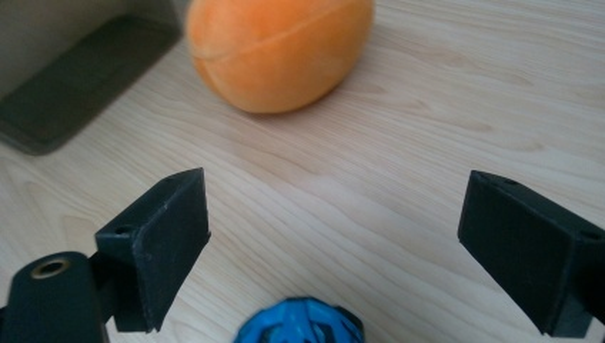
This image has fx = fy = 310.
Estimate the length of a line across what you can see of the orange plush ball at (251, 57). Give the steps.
Real size ≈ 11.2 cm
Edge pixels: (193, 57), (357, 57)
Apparent size = 357 - 193 = 164 px
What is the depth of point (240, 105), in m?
0.22
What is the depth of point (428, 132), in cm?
22.8
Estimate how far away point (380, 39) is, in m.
0.29
